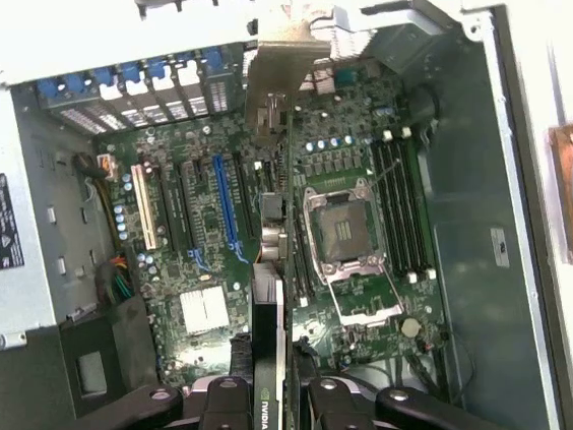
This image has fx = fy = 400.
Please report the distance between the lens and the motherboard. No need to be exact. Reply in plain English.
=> 41 centimeters from the camera.
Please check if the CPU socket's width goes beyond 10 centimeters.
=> No.
